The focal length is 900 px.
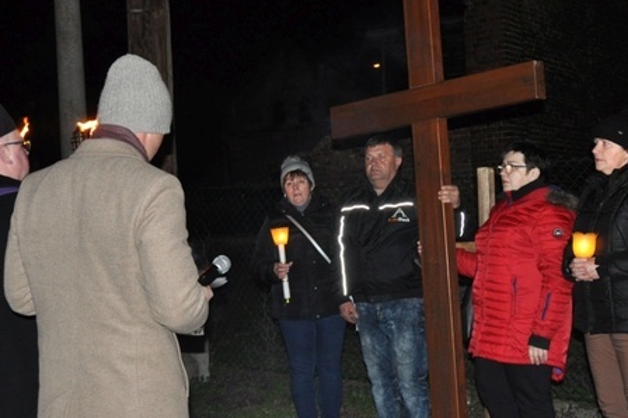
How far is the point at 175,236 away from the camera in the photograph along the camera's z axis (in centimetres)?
280

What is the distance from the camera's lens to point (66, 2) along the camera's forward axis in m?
7.89

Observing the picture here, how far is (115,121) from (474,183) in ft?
23.6

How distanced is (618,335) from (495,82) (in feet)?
4.67

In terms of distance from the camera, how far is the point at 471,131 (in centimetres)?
1028

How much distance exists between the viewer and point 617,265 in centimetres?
429

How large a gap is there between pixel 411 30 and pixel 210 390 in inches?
175

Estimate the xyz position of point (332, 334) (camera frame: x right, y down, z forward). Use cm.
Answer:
(13, 87, 622)

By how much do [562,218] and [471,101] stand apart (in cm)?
80

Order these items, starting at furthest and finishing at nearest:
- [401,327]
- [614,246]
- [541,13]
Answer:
[541,13]
[401,327]
[614,246]

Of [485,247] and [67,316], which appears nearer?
[67,316]

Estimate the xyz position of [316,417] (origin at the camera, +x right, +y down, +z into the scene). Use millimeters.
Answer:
(15, 1419, 6141)

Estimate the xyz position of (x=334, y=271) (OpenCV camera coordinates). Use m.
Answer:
(0.14, 0.42, 6.01)

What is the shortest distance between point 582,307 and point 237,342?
6.29 meters

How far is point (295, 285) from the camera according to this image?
6.15 meters

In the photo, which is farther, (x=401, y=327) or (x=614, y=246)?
(x=401, y=327)

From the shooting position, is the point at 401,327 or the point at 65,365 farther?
the point at 401,327

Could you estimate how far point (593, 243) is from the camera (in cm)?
420

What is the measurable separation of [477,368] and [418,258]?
33.8 inches

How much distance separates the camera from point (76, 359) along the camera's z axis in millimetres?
2877

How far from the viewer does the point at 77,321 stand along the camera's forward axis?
2.88m

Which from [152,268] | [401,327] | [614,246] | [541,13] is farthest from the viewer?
[541,13]

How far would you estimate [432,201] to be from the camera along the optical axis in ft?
16.6
